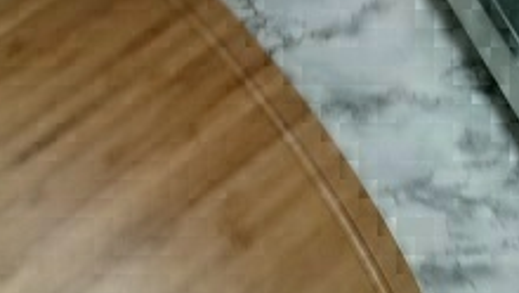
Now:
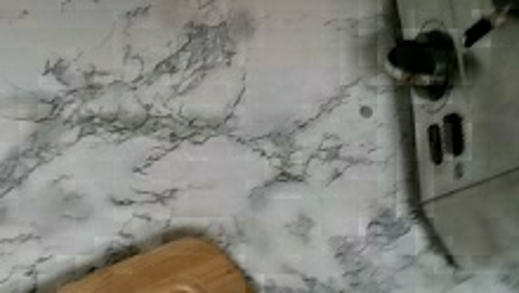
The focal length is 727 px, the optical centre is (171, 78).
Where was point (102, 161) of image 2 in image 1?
out of view
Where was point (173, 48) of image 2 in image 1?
out of view
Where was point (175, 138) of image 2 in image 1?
out of view
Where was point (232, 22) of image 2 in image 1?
out of view
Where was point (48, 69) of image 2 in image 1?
out of view
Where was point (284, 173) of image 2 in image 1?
out of view
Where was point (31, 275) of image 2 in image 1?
out of view
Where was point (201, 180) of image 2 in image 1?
out of view
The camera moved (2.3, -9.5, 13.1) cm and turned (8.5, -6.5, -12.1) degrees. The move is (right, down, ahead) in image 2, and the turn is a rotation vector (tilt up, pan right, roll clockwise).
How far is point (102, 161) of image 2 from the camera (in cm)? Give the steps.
Same point in image 1: out of view, so can't triangulate
Estimated depth ≈ 32.9 cm
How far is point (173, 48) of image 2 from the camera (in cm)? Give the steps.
Same point in image 1: out of view, so can't triangulate
Estimated depth ≈ 34.9 cm
